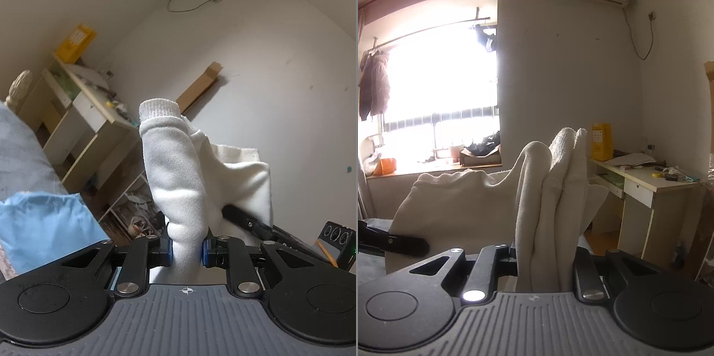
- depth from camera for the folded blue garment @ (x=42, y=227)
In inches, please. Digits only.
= 9
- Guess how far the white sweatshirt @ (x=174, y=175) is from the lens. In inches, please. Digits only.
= 5
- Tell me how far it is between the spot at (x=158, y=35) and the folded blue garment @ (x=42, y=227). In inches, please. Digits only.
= 67
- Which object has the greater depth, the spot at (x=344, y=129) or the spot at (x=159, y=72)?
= spot at (x=159, y=72)
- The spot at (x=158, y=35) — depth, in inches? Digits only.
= 55
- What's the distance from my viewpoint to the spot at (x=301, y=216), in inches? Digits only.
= 44
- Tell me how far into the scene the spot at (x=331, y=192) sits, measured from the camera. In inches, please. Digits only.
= 42
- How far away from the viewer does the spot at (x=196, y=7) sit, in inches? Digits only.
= 53
